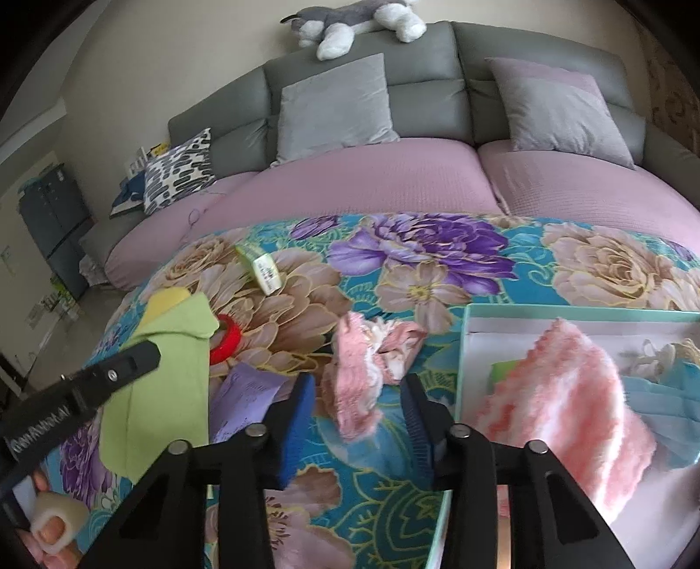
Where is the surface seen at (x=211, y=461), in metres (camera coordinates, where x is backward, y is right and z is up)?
(-0.066, -0.045, -0.047)

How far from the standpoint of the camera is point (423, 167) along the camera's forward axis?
18.27 inches

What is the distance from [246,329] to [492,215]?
32.6cm

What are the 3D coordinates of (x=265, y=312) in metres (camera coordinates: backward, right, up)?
(-0.264, -0.091, -0.003)

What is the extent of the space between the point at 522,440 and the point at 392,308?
0.15m

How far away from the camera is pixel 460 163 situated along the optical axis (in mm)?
480

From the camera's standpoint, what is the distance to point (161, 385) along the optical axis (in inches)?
4.69

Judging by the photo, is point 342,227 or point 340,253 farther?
point 342,227

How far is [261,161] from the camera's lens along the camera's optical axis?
0.95m

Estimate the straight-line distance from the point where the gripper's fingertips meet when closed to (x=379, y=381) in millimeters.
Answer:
24

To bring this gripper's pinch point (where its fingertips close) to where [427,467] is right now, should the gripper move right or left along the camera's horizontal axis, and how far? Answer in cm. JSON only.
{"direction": "right", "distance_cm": 2.1}

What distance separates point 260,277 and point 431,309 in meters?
0.17

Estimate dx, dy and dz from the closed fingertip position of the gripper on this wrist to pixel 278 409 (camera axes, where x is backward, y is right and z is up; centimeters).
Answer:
(3.8, -2.9, 0.0)

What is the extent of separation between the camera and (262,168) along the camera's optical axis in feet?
3.19

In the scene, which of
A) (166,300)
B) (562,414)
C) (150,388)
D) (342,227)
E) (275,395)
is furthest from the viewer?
(342,227)

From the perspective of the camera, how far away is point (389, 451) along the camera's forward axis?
0.487 feet

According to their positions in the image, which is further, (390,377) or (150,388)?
(390,377)

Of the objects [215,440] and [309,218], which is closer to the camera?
[215,440]

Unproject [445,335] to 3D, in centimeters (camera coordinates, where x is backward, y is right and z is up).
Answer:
(-19.7, 6.9, -2.0)

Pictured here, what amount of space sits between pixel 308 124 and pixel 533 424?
88.4 centimetres

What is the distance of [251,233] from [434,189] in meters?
0.31

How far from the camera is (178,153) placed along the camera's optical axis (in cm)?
88.3

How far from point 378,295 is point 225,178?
40.91 inches

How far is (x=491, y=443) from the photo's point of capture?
67mm

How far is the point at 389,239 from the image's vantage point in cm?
30.2

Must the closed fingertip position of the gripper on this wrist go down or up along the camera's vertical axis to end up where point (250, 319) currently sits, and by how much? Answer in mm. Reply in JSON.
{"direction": "up", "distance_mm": 26}

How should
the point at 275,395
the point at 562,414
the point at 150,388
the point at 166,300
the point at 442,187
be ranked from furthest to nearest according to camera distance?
1. the point at 442,187
2. the point at 166,300
3. the point at 275,395
4. the point at 150,388
5. the point at 562,414
